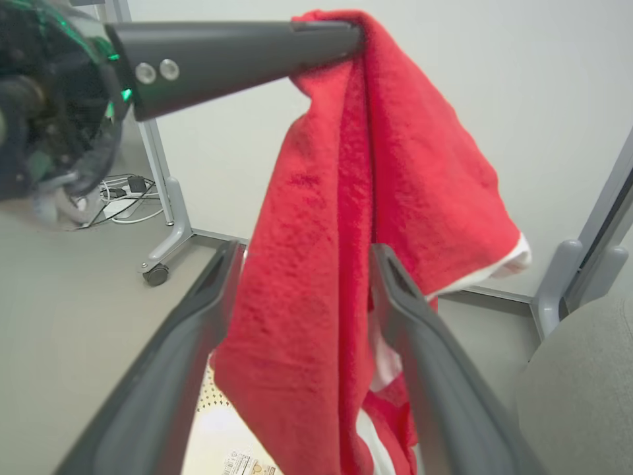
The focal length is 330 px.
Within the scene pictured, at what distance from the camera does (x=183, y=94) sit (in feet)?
0.23

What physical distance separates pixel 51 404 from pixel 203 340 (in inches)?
30.03

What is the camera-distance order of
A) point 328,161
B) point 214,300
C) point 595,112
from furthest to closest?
point 595,112, point 328,161, point 214,300

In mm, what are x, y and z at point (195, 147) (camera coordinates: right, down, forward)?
(-299, -222, 782)

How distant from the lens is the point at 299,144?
10.4 cm

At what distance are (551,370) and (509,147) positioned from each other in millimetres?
364

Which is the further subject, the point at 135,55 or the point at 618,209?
the point at 618,209

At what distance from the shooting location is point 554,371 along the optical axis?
1.288ft

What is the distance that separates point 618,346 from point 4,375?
1031mm

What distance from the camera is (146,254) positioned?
96.7 cm

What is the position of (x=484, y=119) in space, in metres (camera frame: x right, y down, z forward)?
(0.288, -0.203, 0.548)

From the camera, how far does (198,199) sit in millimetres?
874

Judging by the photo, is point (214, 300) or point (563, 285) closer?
point (214, 300)

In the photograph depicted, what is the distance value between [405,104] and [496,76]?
1.709 ft

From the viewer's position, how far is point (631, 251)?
23.05 inches

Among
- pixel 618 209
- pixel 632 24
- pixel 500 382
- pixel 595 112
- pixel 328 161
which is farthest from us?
pixel 500 382

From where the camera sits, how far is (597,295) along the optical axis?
2.112 feet

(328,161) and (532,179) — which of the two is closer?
(328,161)

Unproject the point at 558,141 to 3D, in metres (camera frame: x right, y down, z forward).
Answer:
(0.403, -0.160, 0.531)

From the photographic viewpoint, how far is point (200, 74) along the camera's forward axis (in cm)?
7.0

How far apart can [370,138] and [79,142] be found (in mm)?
88

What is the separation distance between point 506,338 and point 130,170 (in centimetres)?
148.3

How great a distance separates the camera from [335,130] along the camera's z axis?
0.343 ft
